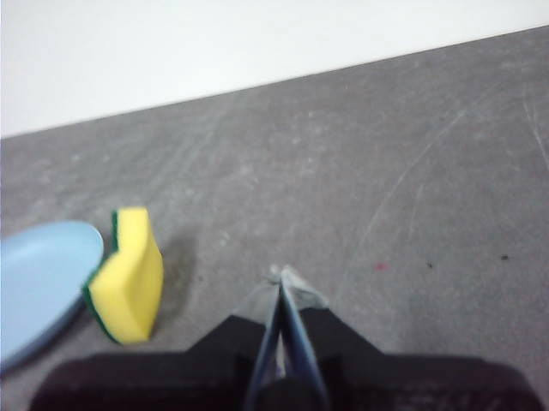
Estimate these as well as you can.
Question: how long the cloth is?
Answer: 11.0 centimeters, roughly.

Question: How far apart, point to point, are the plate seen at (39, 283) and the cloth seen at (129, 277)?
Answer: 17.4 centimeters or so.

